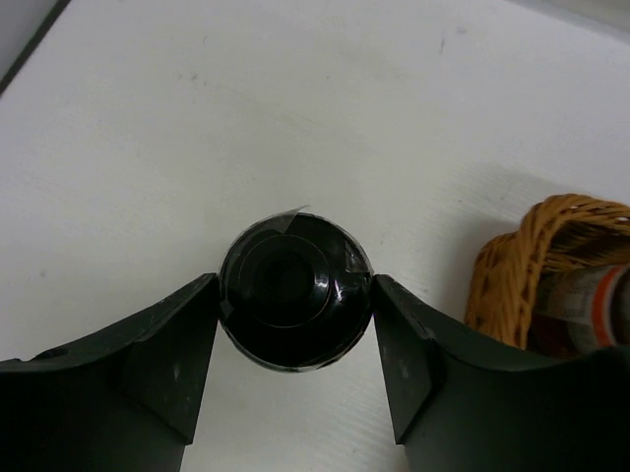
<question>depth from camera for point (370, 412)
Answer in cm.</question>
<answer>Around 24.0 cm.</answer>
<question>Tell me the distance from the viewpoint to point (100, 20). Answer in cm.</question>
<answer>Around 30.4 cm.</answer>
<question>What's the depth of point (573, 130) in this frame, in cm?</question>
<answer>Around 29.1 cm.</answer>
<question>Depth reading at point (499, 250), in cm?</question>
<answer>Around 23.9 cm.</answer>
<question>Can you tell how far point (299, 277) is from the camera, in cm?</question>
<answer>Around 12.9 cm.</answer>
<question>More than 60 cm between the camera and point (64, 335)?</question>
<answer>No.</answer>
